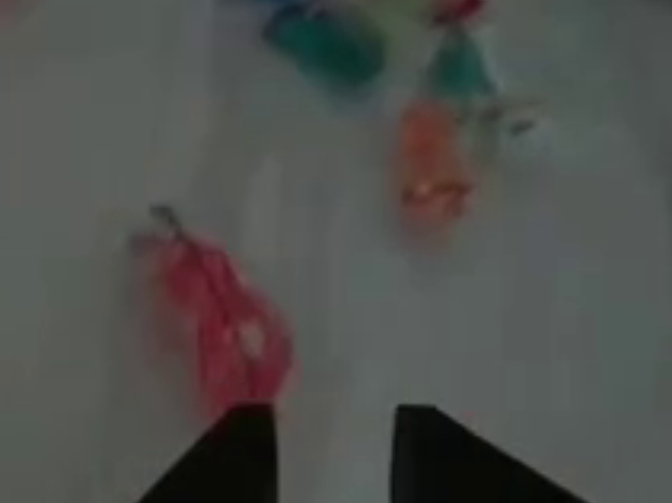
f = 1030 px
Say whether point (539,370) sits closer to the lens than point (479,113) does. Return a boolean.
true
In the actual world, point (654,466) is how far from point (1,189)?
194 millimeters
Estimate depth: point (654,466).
291 millimeters
